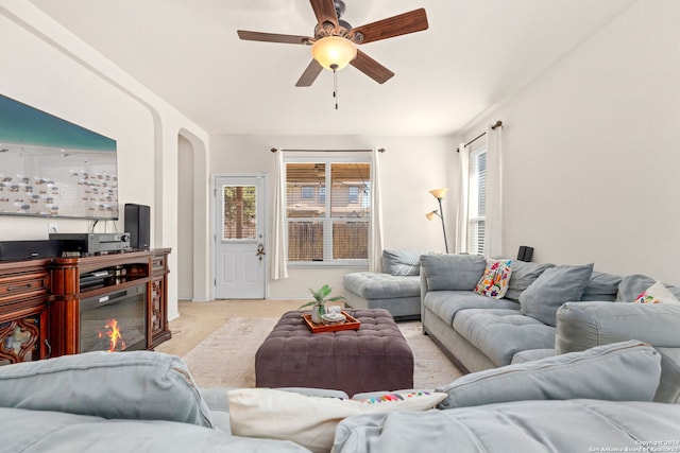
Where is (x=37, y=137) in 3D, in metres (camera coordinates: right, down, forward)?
(-2.13, -0.63, 2.25)

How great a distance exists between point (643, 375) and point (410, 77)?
316cm

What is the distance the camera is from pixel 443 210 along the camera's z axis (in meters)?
5.27

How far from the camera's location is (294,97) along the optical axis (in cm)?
369

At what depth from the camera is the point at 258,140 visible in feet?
17.0

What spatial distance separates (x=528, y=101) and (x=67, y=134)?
4.26 meters

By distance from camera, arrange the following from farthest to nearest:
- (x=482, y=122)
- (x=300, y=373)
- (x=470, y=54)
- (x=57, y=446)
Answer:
(x=482, y=122) > (x=470, y=54) > (x=300, y=373) > (x=57, y=446)

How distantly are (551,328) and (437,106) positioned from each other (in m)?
2.94

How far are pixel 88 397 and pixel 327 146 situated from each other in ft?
16.2

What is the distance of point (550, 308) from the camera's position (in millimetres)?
2186

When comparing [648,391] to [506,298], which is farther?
[506,298]

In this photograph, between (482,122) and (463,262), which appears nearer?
(463,262)

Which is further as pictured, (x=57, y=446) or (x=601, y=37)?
(x=601, y=37)

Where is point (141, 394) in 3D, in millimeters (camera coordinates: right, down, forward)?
(-341, 289, 548)

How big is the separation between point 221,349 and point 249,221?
2581mm

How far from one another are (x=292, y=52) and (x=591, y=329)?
2.79 meters

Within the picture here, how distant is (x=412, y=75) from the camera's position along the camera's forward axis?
3174mm

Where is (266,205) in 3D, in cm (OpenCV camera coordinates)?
(-120, -35, 519)

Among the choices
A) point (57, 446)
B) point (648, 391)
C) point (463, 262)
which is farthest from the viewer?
point (463, 262)

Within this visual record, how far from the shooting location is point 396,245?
5.26 m

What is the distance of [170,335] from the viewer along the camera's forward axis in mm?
3318

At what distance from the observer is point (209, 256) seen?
16.8ft

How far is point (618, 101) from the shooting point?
7.49ft
